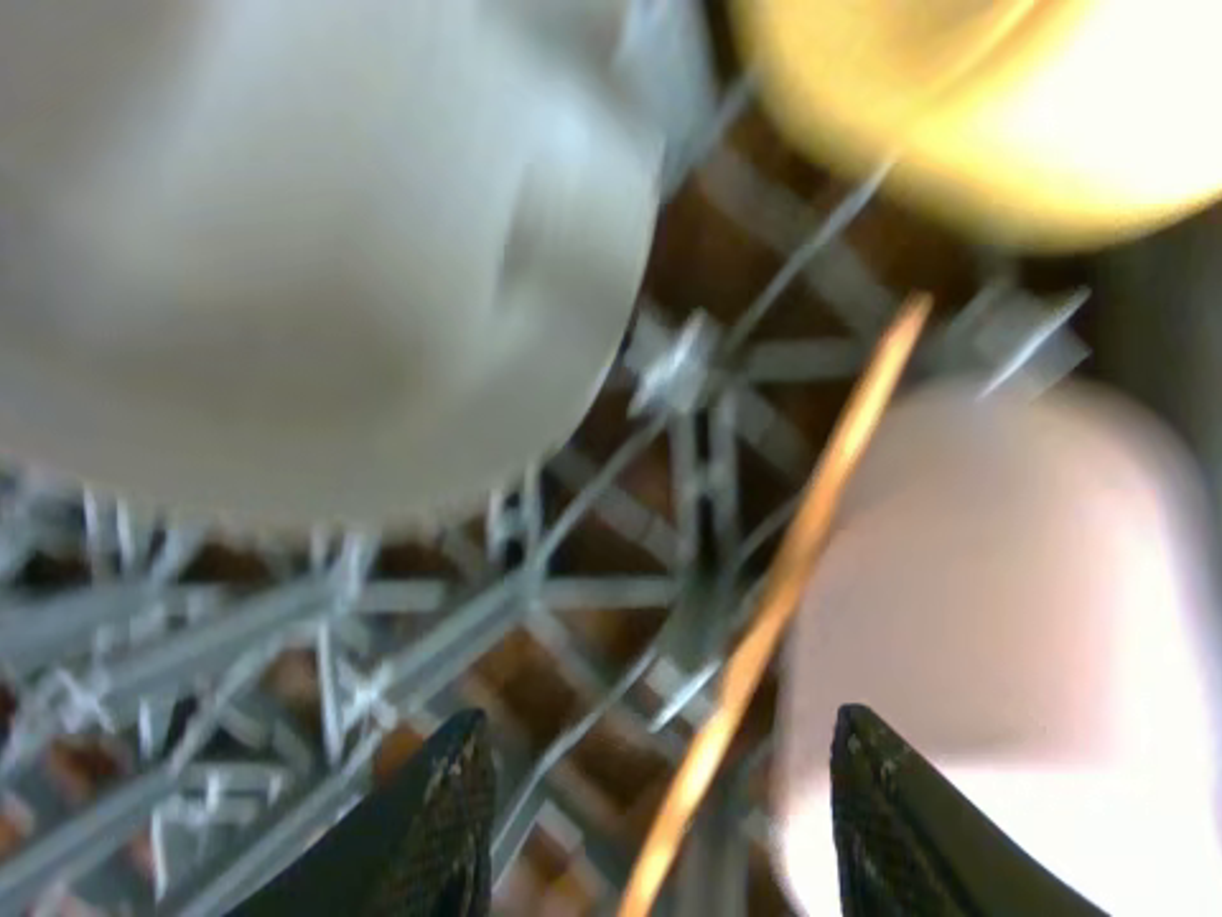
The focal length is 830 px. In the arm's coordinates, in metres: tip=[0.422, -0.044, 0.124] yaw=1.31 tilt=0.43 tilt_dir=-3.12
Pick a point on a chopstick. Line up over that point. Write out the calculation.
Chopstick: at (785, 599)
Spot straight below the gripper: (697, 648)
Offset right in the picture: about 0.015 m
Offset up in the picture: about 0.004 m
Picture right, in the arm's axes = (cos(yaw), sin(yaw)) = (cos(1.31), sin(1.31)) = (0.258, 0.966)
Picture up, in the arm's axes = (-sin(yaw), cos(yaw)) = (-0.966, 0.258)
Move = offset right * picture right + offset up * picture up = 0.015 * (0.258, 0.966) + 0.004 * (-0.966, 0.258) = (0.000, 0.016) m
Goal = tip + move = (0.422, -0.044) + (0.000, 0.016) = (0.422, -0.028) m
Distance to move = sqrt(0.000^2 + 0.016^2) = 0.016 m
Lined up before moving (within 0.02 m)? 0.016 < 0.02, so yes
